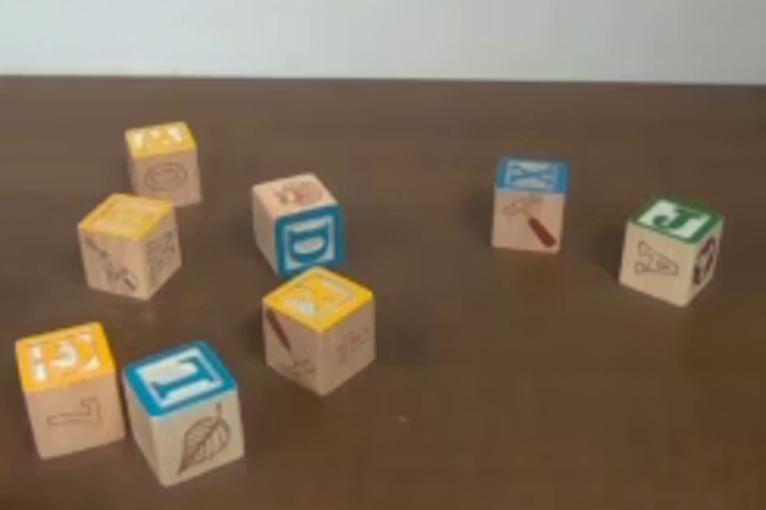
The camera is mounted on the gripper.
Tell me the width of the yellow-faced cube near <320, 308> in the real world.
Somewhere near 4.1 centimetres.
